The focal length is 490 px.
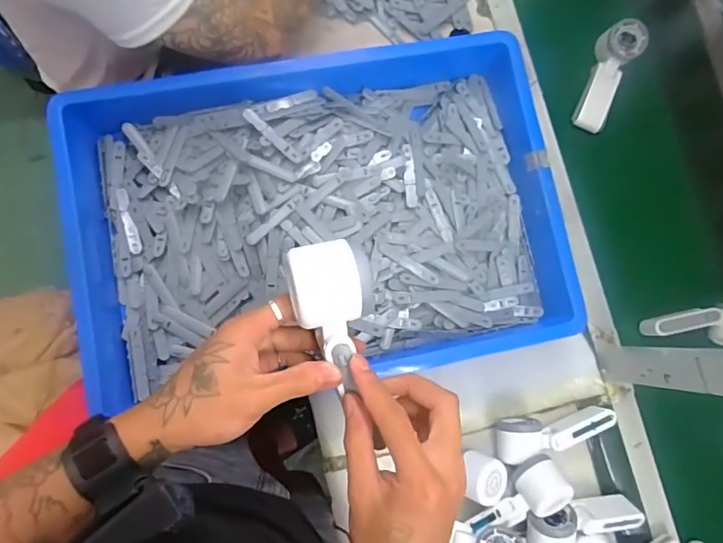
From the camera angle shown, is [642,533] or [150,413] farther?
[642,533]

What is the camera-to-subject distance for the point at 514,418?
2.188 ft

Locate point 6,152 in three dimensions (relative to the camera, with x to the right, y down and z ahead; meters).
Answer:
(-0.905, -0.303, 1.235)

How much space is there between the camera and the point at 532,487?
0.594m

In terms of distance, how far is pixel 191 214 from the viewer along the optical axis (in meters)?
0.628

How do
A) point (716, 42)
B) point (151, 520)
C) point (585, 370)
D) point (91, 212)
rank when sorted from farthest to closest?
point (716, 42) → point (585, 370) → point (91, 212) → point (151, 520)

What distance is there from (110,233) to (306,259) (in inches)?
16.44

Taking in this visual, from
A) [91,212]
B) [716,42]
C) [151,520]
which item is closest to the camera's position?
[151,520]

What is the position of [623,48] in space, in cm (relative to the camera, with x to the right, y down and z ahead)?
(38.4, -32.6, 71.1)

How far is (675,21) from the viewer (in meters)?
0.820

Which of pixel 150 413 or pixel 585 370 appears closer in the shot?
pixel 150 413

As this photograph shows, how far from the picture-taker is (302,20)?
65.3 cm

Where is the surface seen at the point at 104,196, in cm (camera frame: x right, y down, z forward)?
(-33.9, -9.9, 64.1)

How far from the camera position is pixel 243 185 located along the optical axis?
24.78 inches

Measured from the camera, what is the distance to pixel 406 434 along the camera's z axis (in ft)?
1.014

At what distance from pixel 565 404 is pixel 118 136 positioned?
0.716m

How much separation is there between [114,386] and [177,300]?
126mm

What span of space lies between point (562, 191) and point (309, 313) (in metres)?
0.535

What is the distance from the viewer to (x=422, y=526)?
0.298 m

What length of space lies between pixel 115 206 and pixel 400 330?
16.04 inches

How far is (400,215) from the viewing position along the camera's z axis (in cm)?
66.8

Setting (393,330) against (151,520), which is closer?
(151,520)

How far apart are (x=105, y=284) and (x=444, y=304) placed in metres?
0.441
